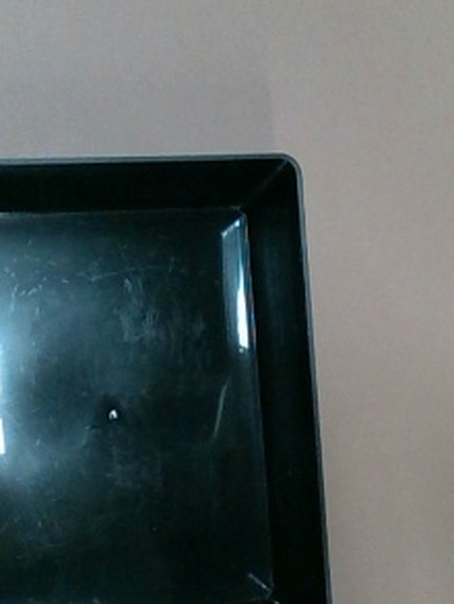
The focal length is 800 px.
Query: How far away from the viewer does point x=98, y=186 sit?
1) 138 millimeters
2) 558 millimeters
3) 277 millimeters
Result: 2) 558 millimeters
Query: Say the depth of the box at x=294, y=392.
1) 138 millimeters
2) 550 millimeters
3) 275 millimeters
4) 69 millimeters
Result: 2) 550 millimeters
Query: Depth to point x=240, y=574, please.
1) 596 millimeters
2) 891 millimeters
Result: 1) 596 millimeters
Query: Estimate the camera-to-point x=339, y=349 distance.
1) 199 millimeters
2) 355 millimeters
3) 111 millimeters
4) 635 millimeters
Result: 4) 635 millimeters
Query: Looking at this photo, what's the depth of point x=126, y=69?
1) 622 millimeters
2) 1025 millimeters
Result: 1) 622 millimeters
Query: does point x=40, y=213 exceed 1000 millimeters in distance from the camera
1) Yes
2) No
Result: 2) No
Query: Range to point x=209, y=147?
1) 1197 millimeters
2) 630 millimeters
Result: 2) 630 millimeters
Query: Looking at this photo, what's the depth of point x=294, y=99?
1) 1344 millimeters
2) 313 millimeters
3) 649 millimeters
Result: 3) 649 millimeters
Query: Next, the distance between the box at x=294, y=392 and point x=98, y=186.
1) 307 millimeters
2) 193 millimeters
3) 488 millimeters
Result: 2) 193 millimeters
